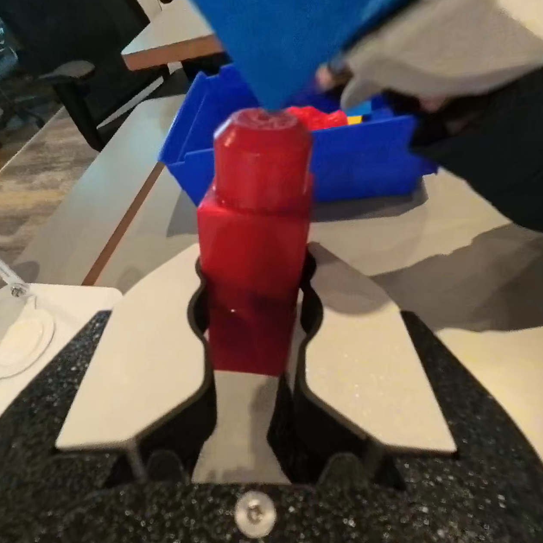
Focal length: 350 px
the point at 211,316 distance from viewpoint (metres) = 0.119
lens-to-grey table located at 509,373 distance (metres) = 0.272
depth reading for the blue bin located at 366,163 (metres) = 0.372
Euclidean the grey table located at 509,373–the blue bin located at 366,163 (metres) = 0.229
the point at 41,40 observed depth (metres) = 1.081
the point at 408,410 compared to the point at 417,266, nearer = point at 408,410
